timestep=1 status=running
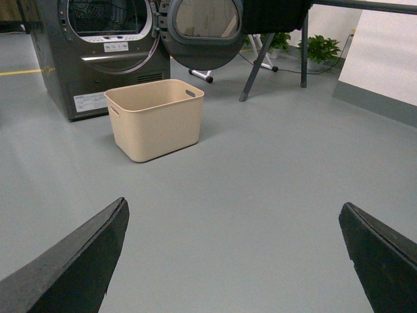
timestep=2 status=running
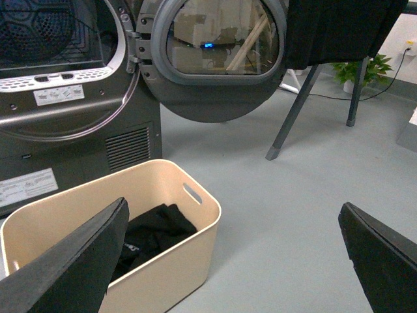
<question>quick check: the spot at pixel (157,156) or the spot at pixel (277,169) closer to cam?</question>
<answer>The spot at pixel (157,156)</answer>
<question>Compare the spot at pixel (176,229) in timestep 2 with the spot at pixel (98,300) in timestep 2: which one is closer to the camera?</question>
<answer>The spot at pixel (98,300) in timestep 2</answer>
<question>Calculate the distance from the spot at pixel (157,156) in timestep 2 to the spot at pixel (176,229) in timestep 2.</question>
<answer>16.4 inches</answer>
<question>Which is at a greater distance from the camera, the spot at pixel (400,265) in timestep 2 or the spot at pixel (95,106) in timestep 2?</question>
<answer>The spot at pixel (95,106) in timestep 2</answer>
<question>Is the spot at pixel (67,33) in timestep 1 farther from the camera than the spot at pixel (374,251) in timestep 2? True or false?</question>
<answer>True</answer>
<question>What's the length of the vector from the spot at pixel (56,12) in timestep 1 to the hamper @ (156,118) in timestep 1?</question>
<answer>24.4 inches</answer>
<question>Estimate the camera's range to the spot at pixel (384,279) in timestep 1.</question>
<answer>3.0 inches</answer>
